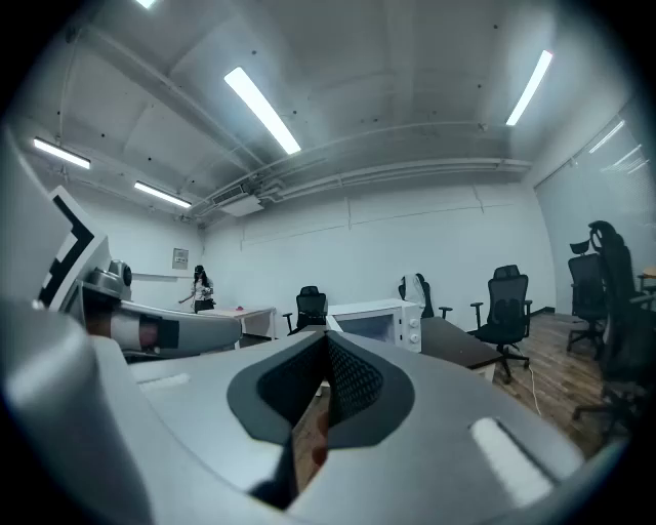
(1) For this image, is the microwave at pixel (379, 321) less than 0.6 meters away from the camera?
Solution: No.
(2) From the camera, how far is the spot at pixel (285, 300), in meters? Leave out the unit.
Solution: 2.90
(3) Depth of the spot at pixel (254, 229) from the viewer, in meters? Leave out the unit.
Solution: 3.43
